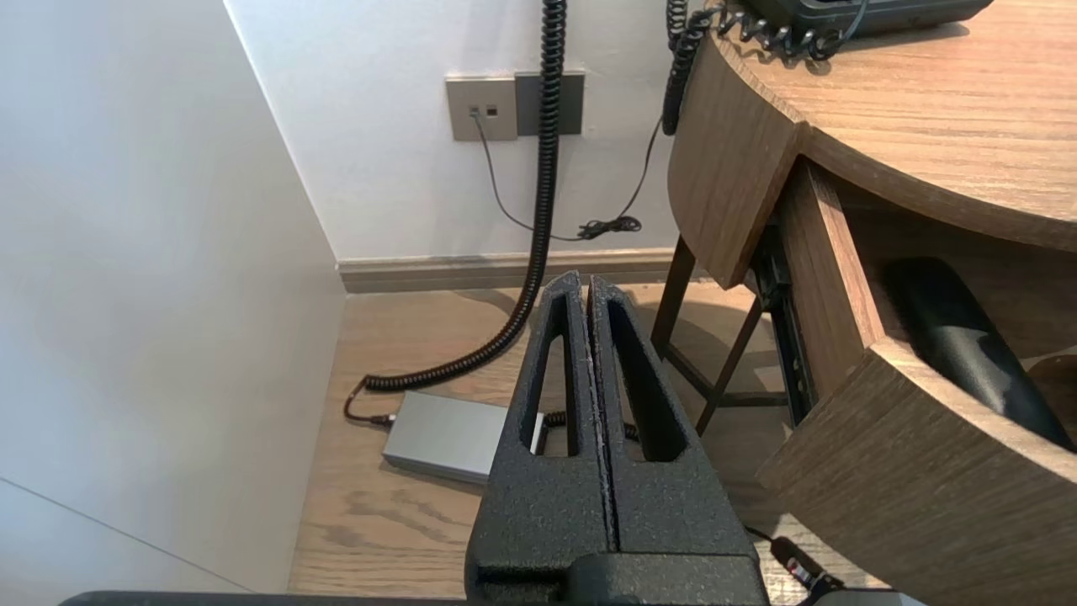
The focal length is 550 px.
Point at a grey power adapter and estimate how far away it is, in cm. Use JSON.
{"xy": [450, 438], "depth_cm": 72.0}
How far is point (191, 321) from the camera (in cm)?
49.4
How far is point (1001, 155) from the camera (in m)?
0.292
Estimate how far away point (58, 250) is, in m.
0.353
